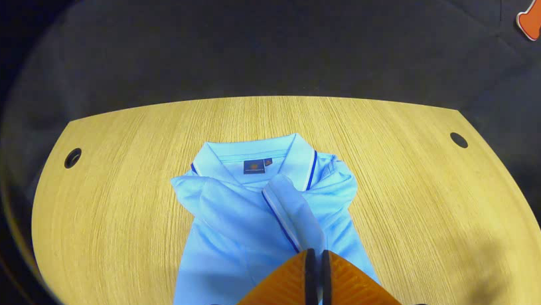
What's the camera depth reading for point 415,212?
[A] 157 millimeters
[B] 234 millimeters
B
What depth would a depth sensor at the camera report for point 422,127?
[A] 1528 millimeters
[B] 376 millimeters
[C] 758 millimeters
B
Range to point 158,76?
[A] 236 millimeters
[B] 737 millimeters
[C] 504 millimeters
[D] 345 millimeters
D
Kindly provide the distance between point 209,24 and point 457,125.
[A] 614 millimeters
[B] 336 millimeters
A
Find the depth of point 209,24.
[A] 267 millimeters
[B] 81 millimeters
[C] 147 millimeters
A
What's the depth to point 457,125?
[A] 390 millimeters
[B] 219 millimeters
A
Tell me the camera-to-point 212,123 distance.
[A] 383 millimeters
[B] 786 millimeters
A
